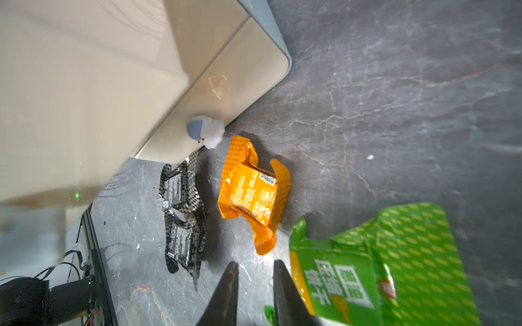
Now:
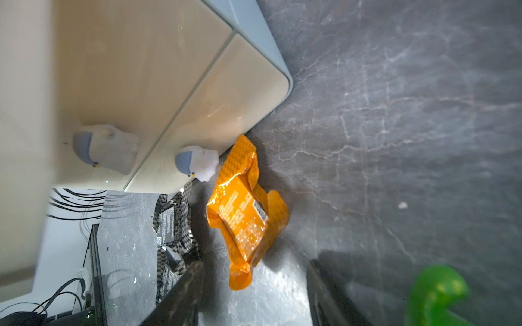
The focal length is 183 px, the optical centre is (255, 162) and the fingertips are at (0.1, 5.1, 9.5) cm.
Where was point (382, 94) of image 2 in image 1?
[361, 74]
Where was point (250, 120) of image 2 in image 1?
[253, 95]
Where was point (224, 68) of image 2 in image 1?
[238, 46]
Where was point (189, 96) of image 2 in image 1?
[205, 68]
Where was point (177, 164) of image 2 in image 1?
[188, 131]
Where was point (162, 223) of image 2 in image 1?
[168, 189]
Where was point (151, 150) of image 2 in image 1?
[164, 119]
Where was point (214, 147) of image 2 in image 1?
[221, 118]
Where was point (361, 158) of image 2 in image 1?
[343, 124]
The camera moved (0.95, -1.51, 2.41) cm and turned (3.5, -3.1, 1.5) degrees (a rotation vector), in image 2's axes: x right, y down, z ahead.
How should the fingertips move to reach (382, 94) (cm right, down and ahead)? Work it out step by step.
Match in image 1: (361, 74)
Lens distortion: small, but non-square pixels can throw off triangulation
Depth ≈ 8.8 cm
Right of the camera ≈ 6.1 cm
Down from the camera ≈ -3.1 cm
Offset = (right, down, depth) - fingertips = (6.1, -3.1, 8.8) - (0.1, 5.1, 9.5) = (6.0, -8.2, -0.7) cm
Would the fingertips close on that exact spot? no
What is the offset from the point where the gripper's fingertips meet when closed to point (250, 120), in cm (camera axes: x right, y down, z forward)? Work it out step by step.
Match in image 1: (253, 95)
Lens distortion: small, but non-square pixels can throw off triangulation
Depth ≈ 13.4 cm
Right of the camera ≈ -0.3 cm
Down from the camera ≈ -2.9 cm
Offset = (right, down, depth) - fingertips = (-0.3, -2.9, 13.4) - (0.1, 5.1, 9.5) = (-0.4, -8.0, 3.9) cm
Would the fingertips close on that exact spot? no
